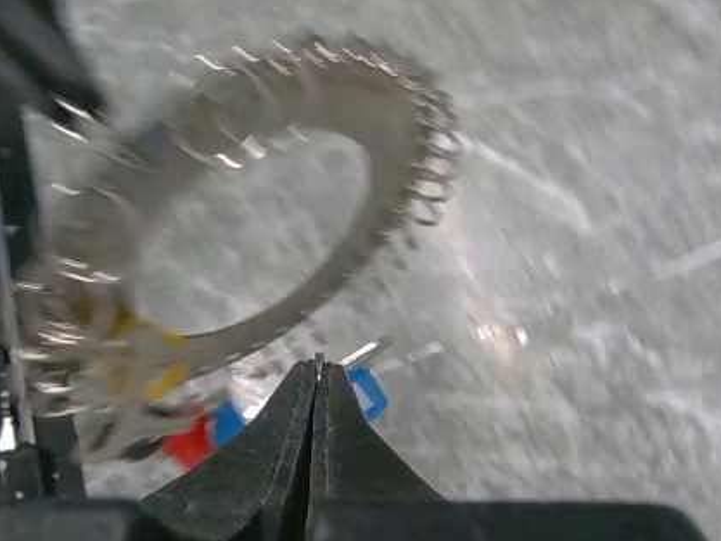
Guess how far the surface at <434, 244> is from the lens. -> 0.385 metres
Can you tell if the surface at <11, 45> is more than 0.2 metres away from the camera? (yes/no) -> No
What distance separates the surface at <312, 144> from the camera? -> 0.419 metres
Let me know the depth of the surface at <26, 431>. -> 0.392 metres
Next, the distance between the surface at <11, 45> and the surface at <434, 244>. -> 0.279 metres
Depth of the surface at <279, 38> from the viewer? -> 0.449 metres
